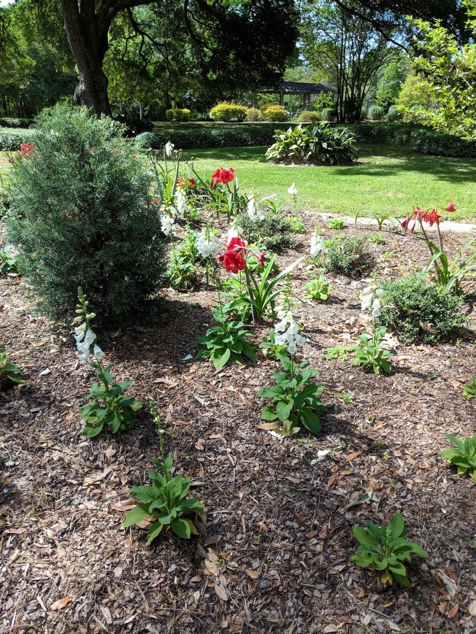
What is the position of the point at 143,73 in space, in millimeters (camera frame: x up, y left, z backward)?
(10847, 4213, -18422)

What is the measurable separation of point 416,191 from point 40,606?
853 cm

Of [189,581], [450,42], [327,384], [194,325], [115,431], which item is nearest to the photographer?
[189,581]

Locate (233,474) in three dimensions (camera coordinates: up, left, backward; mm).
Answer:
(-839, 26, -2195)

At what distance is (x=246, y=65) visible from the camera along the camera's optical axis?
51.4ft

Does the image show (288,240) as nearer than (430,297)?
No

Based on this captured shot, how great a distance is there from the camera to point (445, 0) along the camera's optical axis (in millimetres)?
13055

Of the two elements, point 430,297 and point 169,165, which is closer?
point 430,297

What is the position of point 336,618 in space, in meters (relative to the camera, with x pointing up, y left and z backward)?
(-1.16, -0.38, -1.59)

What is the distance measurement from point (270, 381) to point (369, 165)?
10.3m

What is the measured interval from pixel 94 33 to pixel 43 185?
12.9 m

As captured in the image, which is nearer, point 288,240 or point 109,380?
point 109,380

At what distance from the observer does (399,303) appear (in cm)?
328

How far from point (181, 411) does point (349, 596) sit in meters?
1.33

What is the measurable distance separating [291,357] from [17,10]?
19015 millimetres

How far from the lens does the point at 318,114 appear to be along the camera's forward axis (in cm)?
2930

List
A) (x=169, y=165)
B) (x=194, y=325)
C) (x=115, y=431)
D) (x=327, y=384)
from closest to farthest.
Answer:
1. (x=115, y=431)
2. (x=327, y=384)
3. (x=194, y=325)
4. (x=169, y=165)

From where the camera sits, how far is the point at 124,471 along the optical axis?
2.21 meters

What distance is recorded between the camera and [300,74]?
214 ft

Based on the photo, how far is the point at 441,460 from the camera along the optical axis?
86.9 inches

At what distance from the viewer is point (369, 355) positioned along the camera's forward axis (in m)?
2.82

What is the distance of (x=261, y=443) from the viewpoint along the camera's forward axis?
7.72ft

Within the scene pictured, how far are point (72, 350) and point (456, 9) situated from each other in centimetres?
1650
